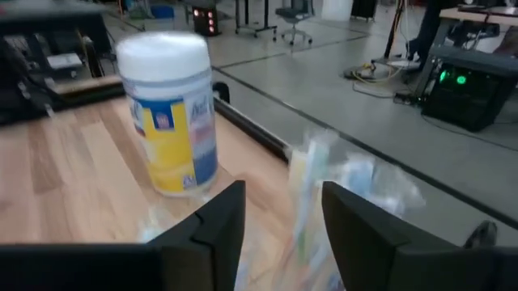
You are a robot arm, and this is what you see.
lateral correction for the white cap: Left
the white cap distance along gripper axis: 0.200 m
